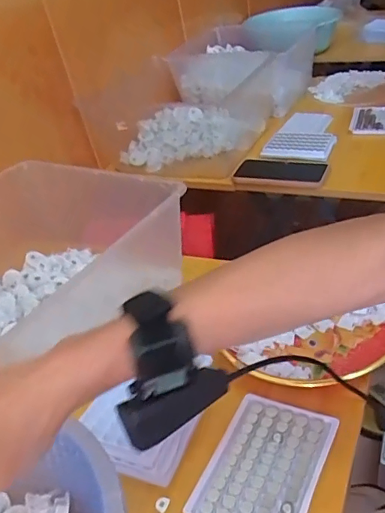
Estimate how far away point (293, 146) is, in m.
0.927
